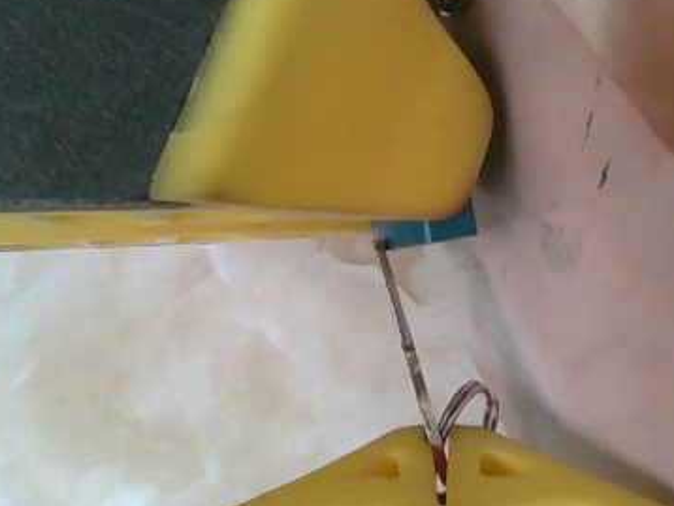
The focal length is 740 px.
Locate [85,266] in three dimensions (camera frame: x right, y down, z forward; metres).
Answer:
(-0.076, 0.004, 0.239)

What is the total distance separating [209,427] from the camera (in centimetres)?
20.3

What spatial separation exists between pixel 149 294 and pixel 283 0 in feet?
0.58

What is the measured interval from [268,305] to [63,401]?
6.3cm

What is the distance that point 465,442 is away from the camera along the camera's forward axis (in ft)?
0.28

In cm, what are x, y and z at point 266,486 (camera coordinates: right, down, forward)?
(-1.7, 5.7, 19.1)

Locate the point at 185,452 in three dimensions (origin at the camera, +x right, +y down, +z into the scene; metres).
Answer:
(-0.038, 0.051, 0.202)

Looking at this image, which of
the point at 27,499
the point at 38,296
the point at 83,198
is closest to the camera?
the point at 83,198

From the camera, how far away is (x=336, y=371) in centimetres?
19.8

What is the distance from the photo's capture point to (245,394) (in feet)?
0.67

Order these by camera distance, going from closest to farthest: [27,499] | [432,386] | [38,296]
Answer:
[432,386] < [27,499] < [38,296]

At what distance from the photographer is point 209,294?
22.1 cm

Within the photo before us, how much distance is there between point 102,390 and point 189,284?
0.120 ft

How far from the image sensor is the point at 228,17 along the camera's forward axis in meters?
0.06

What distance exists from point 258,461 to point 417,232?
120 millimetres

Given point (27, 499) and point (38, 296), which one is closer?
point (27, 499)

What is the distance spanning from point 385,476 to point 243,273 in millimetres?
142

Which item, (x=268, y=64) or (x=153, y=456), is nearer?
(x=268, y=64)

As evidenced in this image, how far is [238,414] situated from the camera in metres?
0.20

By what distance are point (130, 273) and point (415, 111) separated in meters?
0.17

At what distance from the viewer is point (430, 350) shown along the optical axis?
193 mm

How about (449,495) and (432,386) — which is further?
(432,386)

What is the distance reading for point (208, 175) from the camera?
0.202 ft
